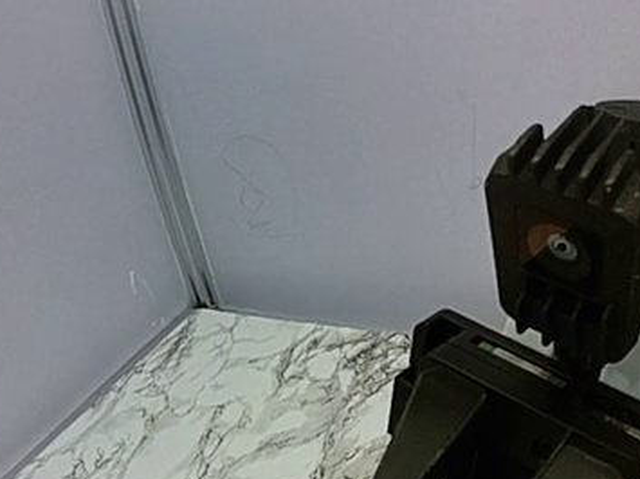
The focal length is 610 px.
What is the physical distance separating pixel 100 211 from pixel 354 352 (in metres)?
0.384

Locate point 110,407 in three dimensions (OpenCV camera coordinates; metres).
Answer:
(-0.263, 0.212, 0.718)

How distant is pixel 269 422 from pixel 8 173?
421 mm

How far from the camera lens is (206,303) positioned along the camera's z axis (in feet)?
3.166

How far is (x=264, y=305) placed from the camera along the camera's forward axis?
92.2cm

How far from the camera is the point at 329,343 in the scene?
0.755m

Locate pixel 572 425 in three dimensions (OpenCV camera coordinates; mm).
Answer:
(65, 48, 143)

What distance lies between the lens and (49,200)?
715 mm

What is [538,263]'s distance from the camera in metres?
0.124

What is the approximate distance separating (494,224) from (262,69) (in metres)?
0.649

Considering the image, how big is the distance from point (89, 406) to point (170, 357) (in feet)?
0.428

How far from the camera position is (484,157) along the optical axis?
0.649m

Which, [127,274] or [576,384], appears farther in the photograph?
[127,274]

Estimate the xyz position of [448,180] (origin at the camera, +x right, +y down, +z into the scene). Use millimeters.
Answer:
(146, -67, 683)

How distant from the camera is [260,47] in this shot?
718 mm

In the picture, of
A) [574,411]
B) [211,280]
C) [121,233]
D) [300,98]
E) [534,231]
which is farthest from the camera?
[211,280]

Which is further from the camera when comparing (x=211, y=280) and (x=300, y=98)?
(x=211, y=280)

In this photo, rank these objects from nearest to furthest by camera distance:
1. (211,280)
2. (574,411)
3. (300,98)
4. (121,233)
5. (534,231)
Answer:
(534,231)
(574,411)
(300,98)
(121,233)
(211,280)

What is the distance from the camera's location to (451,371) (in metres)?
0.164

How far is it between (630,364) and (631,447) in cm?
2.4

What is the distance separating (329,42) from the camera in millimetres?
673

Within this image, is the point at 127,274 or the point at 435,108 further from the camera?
the point at 127,274

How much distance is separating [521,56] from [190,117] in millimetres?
457
